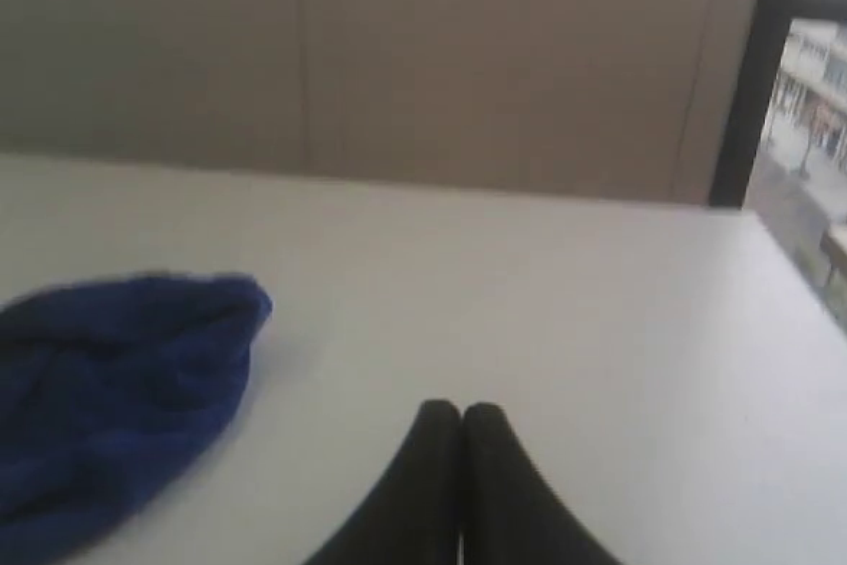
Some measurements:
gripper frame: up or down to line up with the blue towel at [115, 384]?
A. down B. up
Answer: A
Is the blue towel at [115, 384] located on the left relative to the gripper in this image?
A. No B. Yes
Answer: B
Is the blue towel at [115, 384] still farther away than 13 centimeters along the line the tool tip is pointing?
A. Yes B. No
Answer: A
